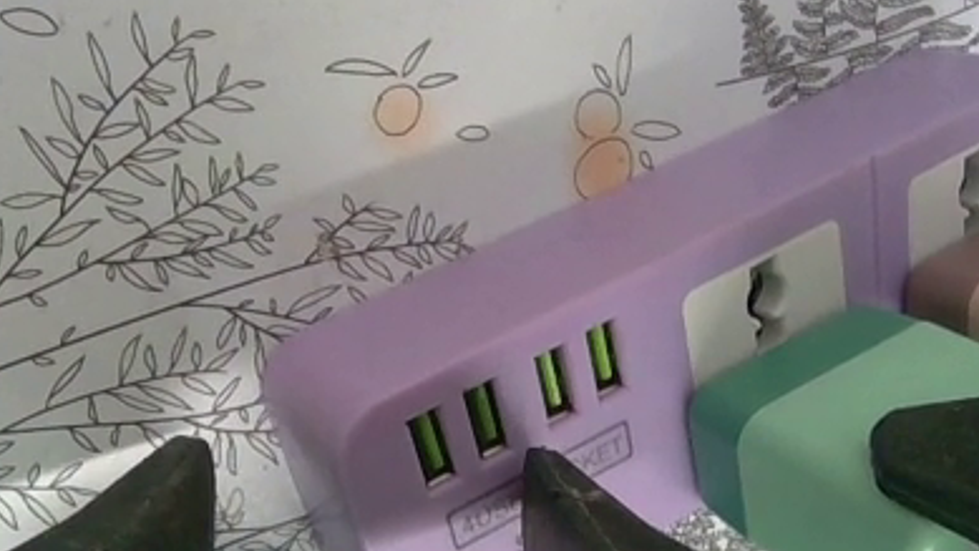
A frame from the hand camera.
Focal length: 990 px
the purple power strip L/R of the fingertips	right
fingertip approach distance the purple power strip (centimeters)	4.3
